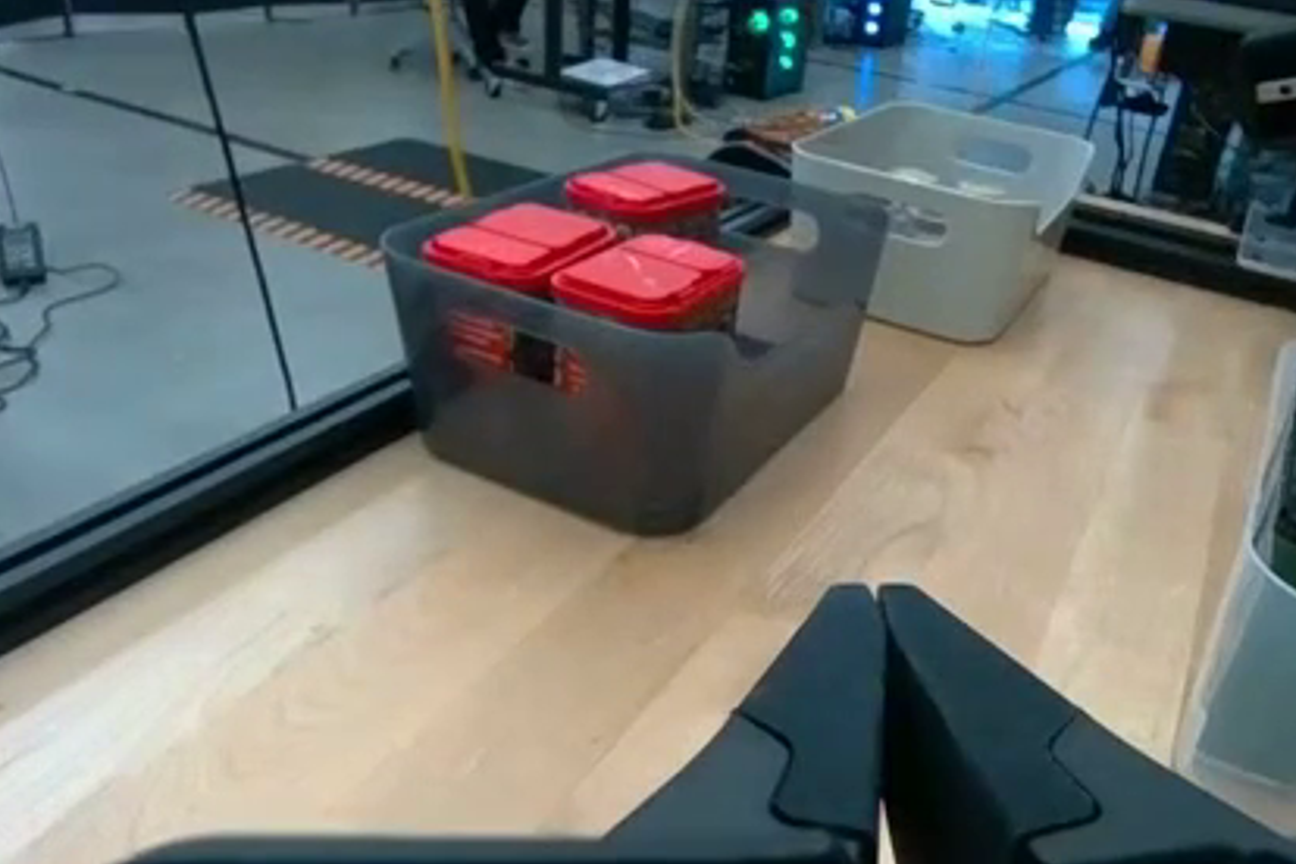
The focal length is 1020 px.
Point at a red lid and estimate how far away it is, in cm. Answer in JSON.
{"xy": [624, 286], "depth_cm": 33.1}
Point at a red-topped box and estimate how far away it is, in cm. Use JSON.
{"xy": [652, 195], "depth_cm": 42.7}
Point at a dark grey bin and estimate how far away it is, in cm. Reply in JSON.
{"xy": [630, 449], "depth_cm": 34.1}
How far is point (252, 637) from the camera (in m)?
0.287
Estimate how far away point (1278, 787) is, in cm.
26.8
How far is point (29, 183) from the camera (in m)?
2.909
